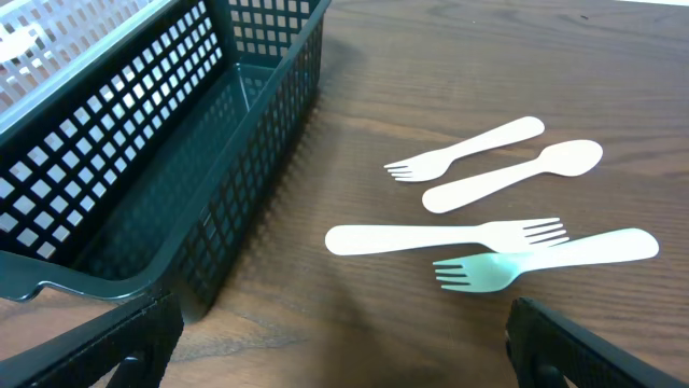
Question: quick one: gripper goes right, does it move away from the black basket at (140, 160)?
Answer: yep

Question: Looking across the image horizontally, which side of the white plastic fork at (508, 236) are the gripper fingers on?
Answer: left

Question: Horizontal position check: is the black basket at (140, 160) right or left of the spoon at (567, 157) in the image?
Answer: left

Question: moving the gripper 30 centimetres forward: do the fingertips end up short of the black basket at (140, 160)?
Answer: nope

